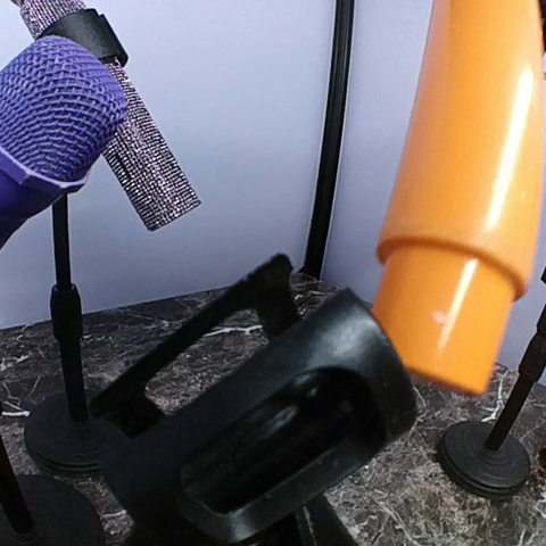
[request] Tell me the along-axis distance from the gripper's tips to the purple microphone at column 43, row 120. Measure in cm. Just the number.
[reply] 4.0
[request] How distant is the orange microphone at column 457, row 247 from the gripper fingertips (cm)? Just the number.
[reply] 7.7
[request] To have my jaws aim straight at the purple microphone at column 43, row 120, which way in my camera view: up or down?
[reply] up
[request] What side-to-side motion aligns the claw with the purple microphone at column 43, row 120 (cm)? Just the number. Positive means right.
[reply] -5.3
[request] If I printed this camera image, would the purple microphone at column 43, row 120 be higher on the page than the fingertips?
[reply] yes
